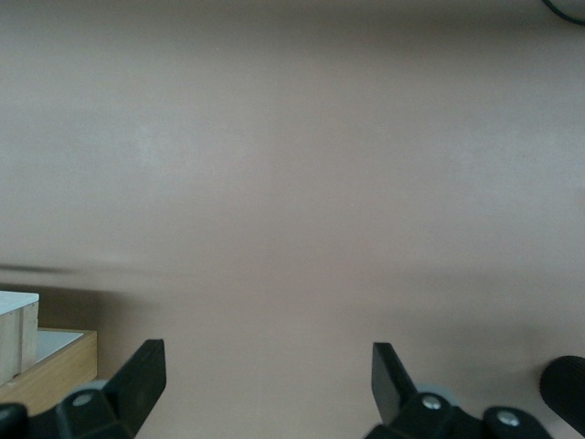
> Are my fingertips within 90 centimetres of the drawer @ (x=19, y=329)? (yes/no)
Yes
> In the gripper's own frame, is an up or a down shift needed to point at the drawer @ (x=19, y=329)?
Down
